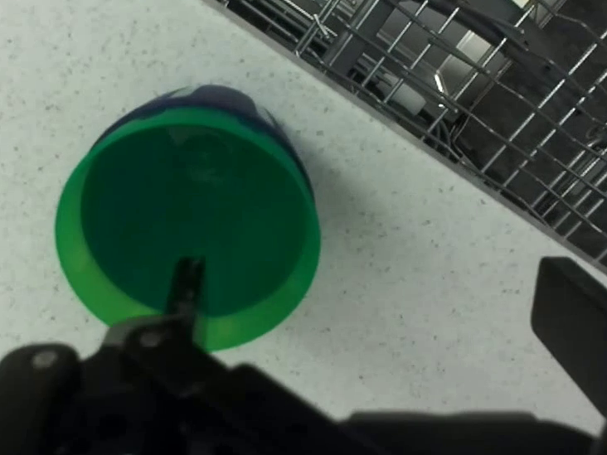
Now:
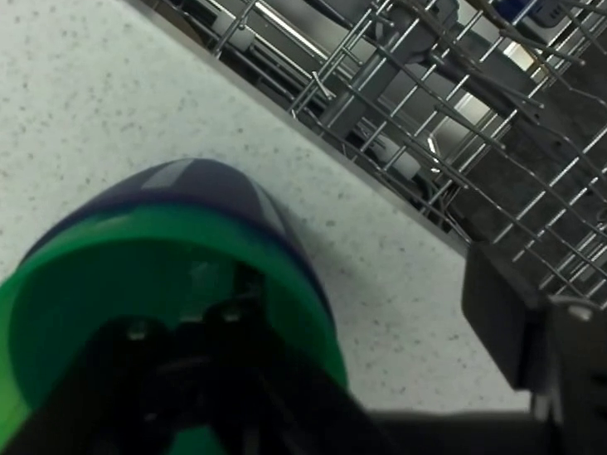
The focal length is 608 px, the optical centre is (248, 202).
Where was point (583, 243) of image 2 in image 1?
[573, 160]
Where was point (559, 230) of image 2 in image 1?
[550, 149]
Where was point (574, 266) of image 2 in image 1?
[565, 182]
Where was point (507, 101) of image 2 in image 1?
[497, 30]
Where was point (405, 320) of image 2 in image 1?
[385, 210]
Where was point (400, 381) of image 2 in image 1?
[385, 261]
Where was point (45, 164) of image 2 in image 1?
[89, 98]
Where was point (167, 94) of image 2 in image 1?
[182, 35]
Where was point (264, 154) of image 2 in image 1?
[262, 79]
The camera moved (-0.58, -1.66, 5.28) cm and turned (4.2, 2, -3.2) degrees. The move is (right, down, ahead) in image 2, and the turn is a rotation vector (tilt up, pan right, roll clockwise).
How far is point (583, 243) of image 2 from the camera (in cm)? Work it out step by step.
Same point in image 1: (573, 160)
Lens distortion: small
Without the rotation = (573, 160) rotated by (-4.2, -2, 3.2) degrees = (546, 222)
Disparity in x = 546 − 583 = -37 px
Pixels from centre = 546 − 248 = 298 px
Depth = (focal length × move right − pixels from centre × move ahead) / disparity = (608 × (-0.58) − 298 × 5.28) / (-37) = (-352.64 − 1573.44) / (-37) = -1926.08 / (-37) = 52.1 cm
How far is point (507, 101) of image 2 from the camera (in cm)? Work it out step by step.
Same point in image 1: (497, 30)
Lens distortion: small
Without the rotation = (497, 30) rotated by (-4.2, -2, 3.2) degrees = (476, 92)
Disparity in x = 476 − 507 = -31 px
Pixels from centre = 476 − 248 = 228 px
Depth = (focal length × move right − pixels from centre × move ahead) / disparity = (608 × (-0.58) − 228 × 5.28) / (-31) = (-352.64 − 1203.84) / (-31) = -1556.48 / (-31) = 50.2 cm
